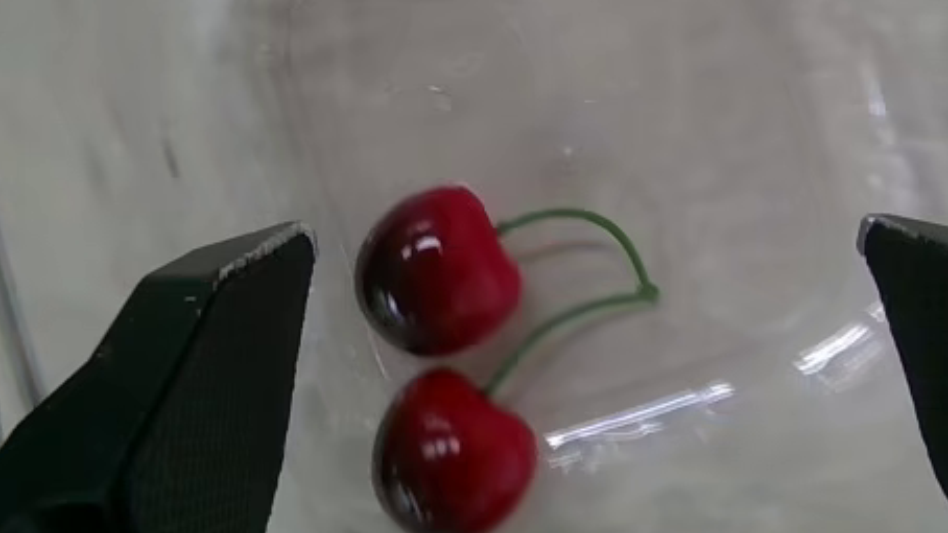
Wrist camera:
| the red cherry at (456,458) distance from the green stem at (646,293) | 2.0 inches. |
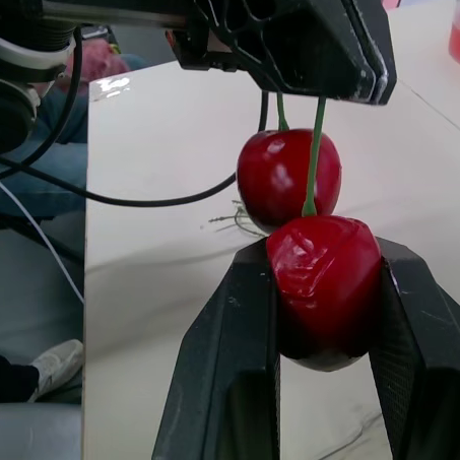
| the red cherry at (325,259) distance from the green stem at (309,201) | 0.9 inches. |
